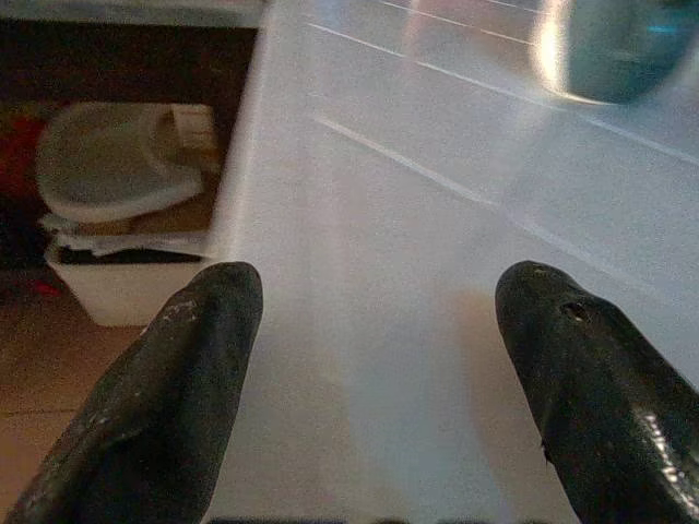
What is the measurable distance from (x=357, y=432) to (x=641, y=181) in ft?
0.55

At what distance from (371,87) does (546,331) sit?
0.19 metres

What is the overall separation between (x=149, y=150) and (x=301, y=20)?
647 mm

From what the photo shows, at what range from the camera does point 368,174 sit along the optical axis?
0.17 m

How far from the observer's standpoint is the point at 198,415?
0.06m

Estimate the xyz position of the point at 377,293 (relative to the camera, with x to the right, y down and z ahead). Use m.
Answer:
(0.007, 0.009, 0.128)

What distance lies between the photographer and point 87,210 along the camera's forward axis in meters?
0.80

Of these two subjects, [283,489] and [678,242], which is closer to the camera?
[283,489]

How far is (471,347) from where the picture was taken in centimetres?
11.4

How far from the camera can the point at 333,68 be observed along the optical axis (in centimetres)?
25.1

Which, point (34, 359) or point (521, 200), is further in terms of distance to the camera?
point (34, 359)

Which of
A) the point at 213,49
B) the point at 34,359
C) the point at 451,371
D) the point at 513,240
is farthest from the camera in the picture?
the point at 34,359

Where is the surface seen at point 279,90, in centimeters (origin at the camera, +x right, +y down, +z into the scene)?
(-3.8, -8.7, 22.3)

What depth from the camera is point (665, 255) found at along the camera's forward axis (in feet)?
0.49

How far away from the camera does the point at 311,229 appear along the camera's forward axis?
14.6 cm

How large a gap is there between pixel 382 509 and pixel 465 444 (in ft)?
0.07

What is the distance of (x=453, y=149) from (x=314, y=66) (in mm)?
109

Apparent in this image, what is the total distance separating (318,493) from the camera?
8.5 cm

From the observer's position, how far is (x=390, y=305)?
0.408 ft

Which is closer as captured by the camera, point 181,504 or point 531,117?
point 181,504

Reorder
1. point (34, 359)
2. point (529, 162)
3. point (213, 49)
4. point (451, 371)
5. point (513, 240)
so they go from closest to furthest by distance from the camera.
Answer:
point (451, 371), point (513, 240), point (529, 162), point (213, 49), point (34, 359)

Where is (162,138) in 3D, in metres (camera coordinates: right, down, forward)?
(-0.372, -0.240, 0.852)

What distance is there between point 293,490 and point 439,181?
4.88 inches
